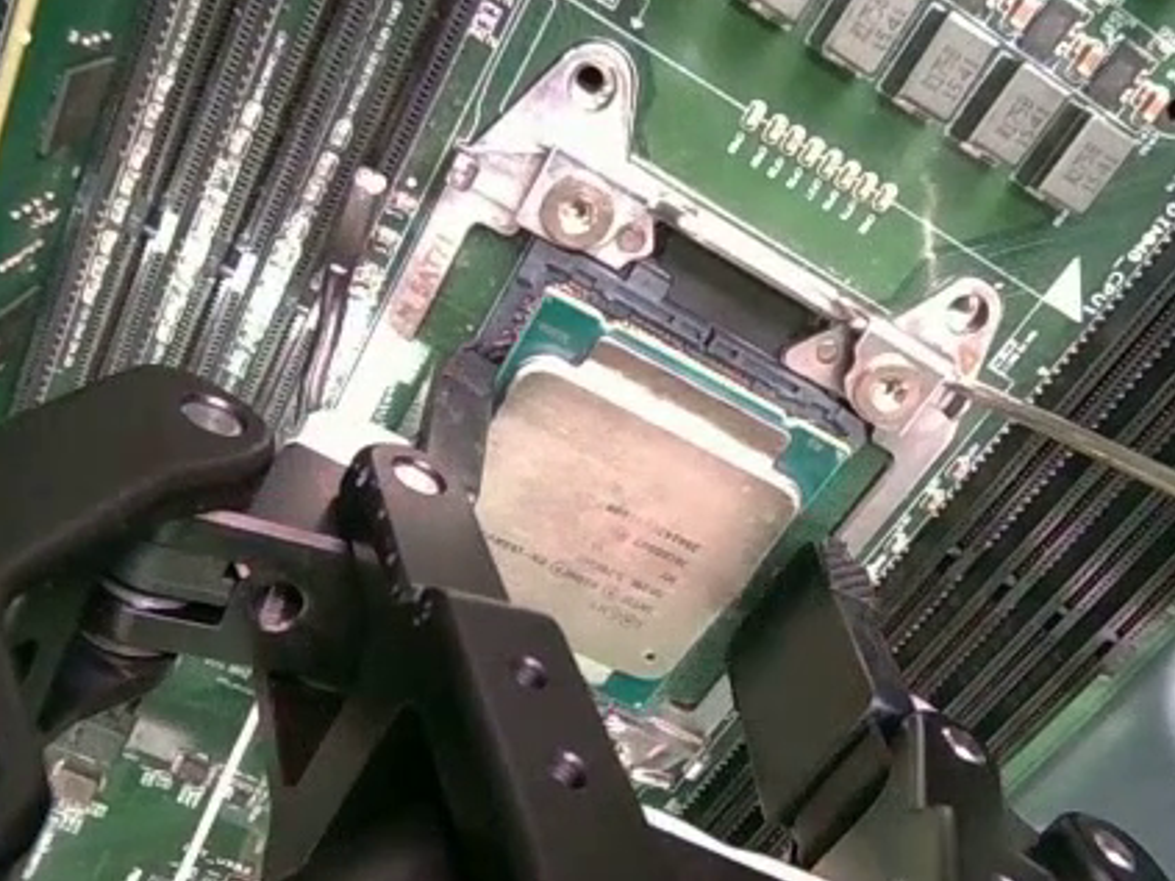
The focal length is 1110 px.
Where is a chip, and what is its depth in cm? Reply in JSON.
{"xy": [79, 98], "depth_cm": 11.6}
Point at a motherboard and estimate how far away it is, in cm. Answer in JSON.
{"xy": [648, 159], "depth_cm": 13.3}
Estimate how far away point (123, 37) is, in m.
0.121
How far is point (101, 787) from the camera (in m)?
0.188
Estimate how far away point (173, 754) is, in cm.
18.4
